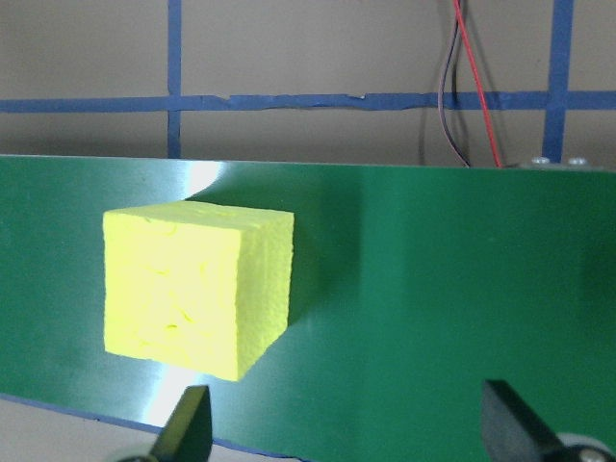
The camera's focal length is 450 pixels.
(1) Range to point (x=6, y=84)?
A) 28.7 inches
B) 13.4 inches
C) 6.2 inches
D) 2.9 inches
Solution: B) 13.4 inches
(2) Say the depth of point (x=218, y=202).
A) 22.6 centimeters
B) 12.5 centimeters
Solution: A) 22.6 centimeters
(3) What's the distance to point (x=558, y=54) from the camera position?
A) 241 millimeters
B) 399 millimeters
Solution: A) 241 millimeters
